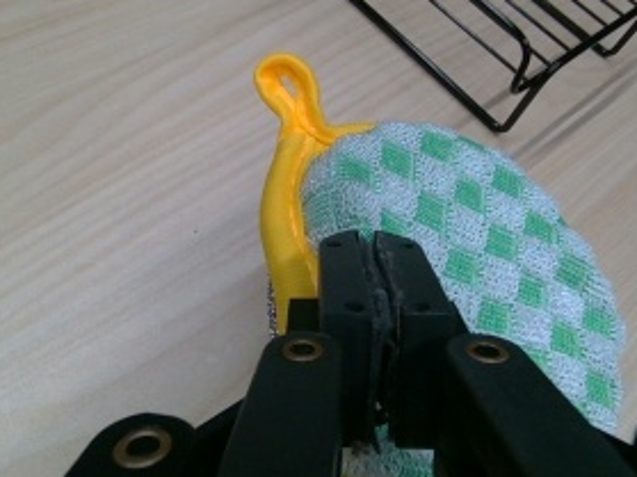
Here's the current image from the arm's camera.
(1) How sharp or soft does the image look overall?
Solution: Slightly soft and low-resolution
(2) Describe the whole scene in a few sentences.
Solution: A black gripper reaches over a rounded fabric item with a green and whitish checkered pattern and a yellow edge that ends in a loop. It lies on a pale wood-grain surface. Part of a black wire rack is visible at the upper right.
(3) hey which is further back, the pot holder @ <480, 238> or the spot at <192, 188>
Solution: the spot at <192, 188>
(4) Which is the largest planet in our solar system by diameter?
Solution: Jupiter is the largest planet in our solar system.
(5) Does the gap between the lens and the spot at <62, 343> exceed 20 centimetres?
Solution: no
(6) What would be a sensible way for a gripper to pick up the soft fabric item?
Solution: Pinch the loop at its corner or a fold of the cloth, then lift gently.
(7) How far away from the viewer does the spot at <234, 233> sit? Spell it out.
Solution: twenty centimetres
